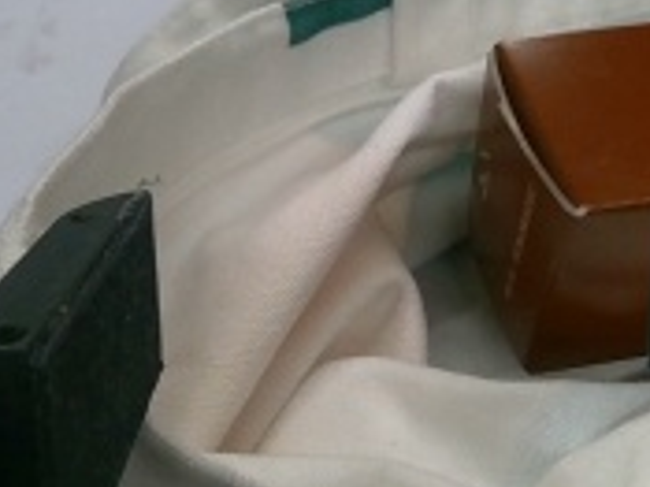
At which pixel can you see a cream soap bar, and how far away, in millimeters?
I can't tell, because I don't see any cream soap bar.

Can you tell how far pixel (481, 161) is from the camera (millimeters)?
about 181 mm

How much more distant from the viewpoint is the cream canvas tote bag located at (336, 369) than pixel (105, 150) (millimeters)?
about 31 mm

Guess how far pixel (592, 184) is from the lens. Answer in millimeters.
about 146 mm

